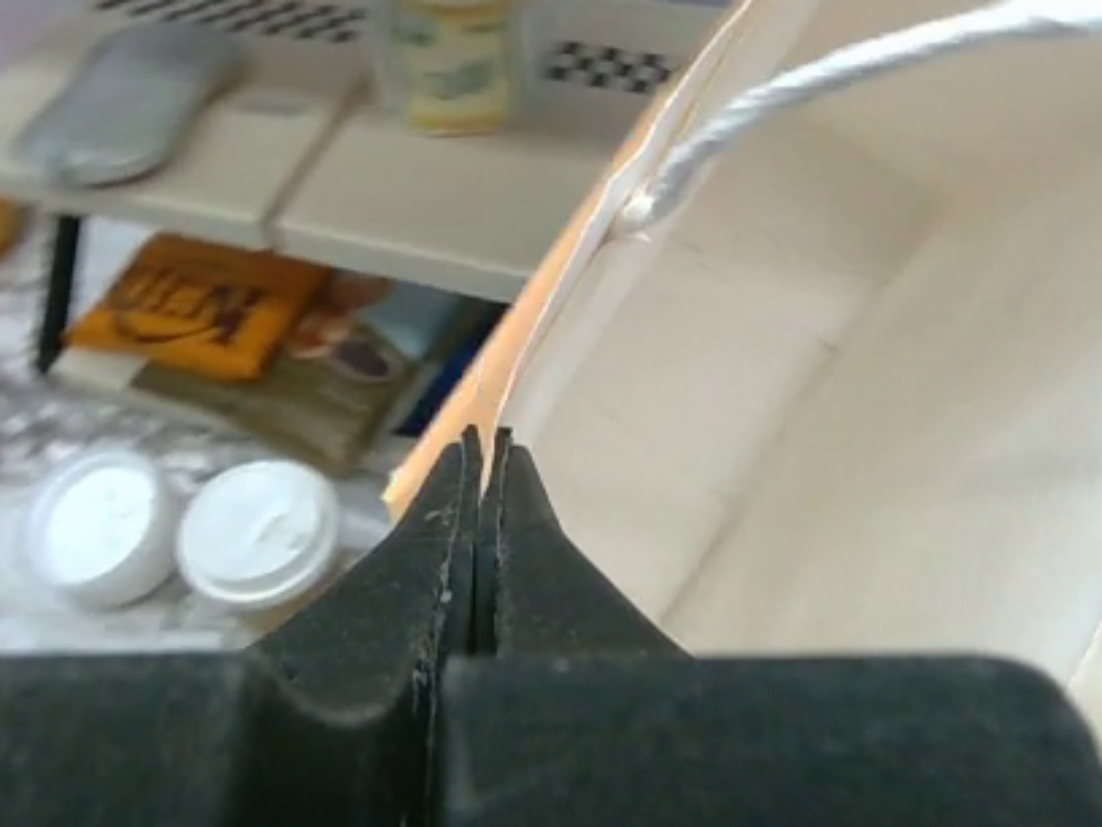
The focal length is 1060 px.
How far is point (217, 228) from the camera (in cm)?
55.8
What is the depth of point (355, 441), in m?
0.670
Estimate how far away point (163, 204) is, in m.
0.559
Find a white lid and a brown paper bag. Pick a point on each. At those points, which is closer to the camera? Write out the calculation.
White lid: pixel (260, 536), depth ≈ 57.8 cm
Brown paper bag: pixel (1003, 441), depth ≈ 27.1 cm
Depths: 27.1 < 57.8
Closer: brown paper bag
